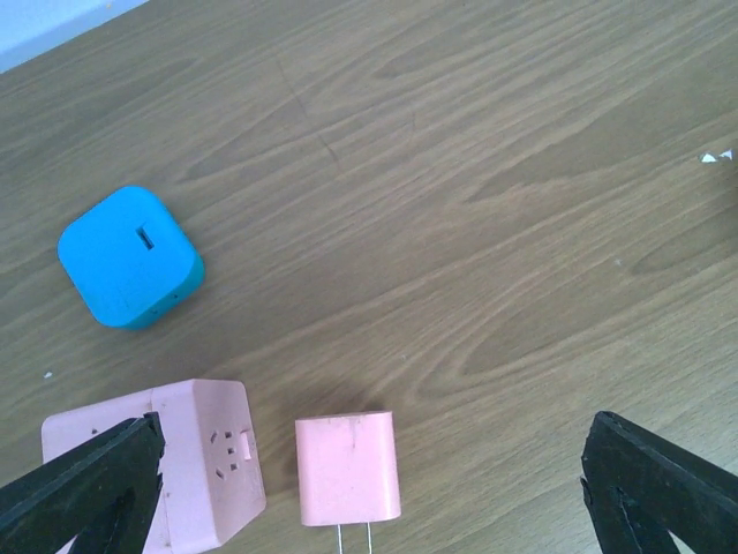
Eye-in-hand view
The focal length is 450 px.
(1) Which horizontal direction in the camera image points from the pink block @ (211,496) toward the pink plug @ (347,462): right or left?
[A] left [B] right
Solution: B
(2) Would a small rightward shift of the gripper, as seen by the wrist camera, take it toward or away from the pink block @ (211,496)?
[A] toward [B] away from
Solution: B
